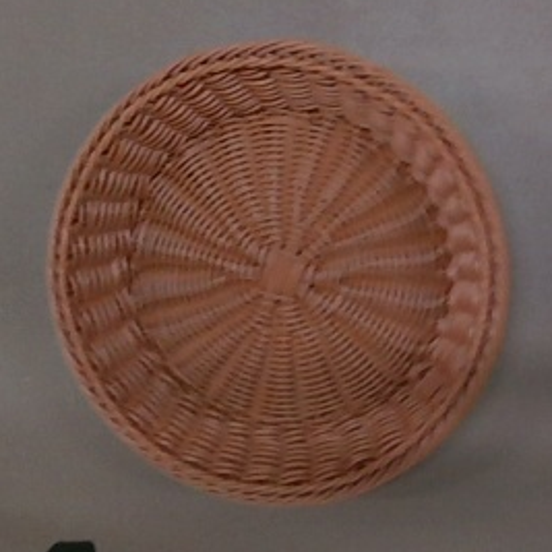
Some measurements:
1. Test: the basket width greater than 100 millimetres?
yes
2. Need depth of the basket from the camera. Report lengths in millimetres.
approx. 542 millimetres
